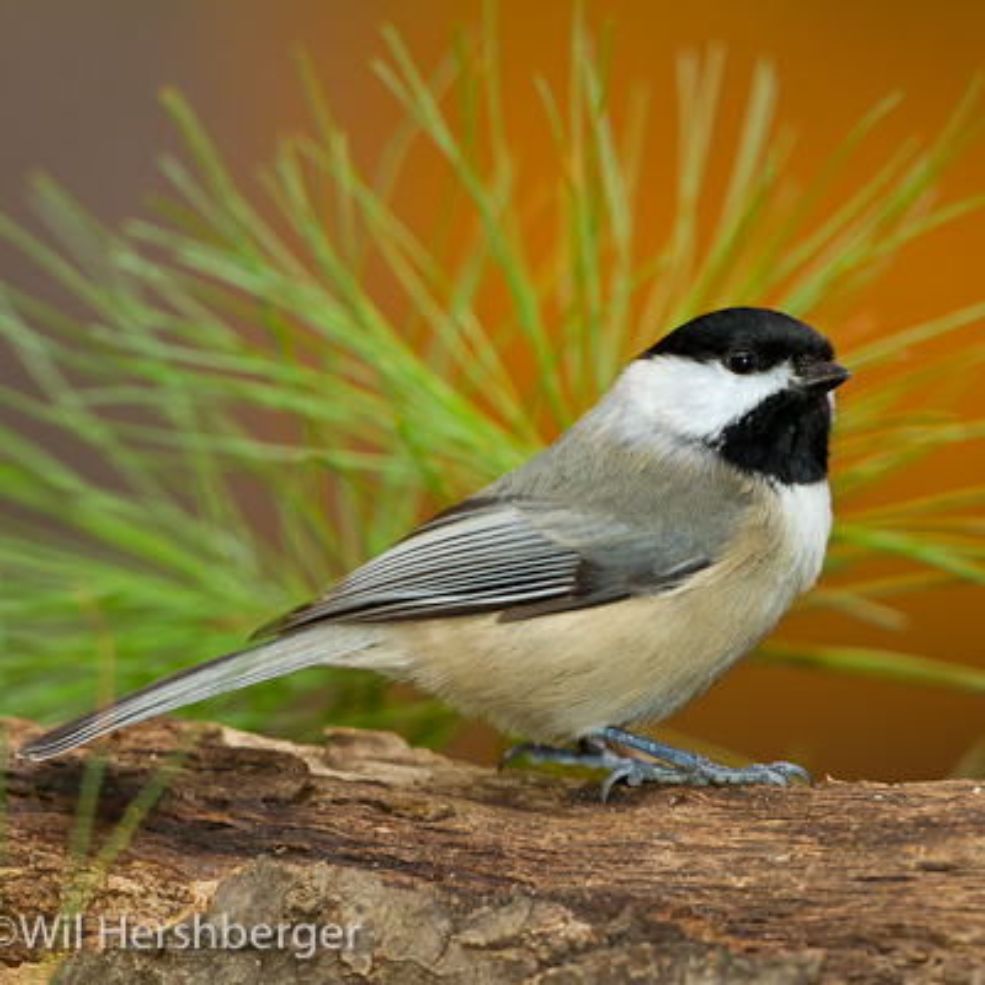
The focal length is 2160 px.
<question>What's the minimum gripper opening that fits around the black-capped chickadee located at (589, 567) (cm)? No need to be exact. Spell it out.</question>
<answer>five centimetres</answer>
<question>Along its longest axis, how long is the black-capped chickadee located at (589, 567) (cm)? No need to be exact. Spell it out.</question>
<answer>twelve centimetres</answer>
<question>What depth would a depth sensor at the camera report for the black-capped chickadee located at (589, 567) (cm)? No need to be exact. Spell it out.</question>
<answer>twenty-nine centimetres</answer>
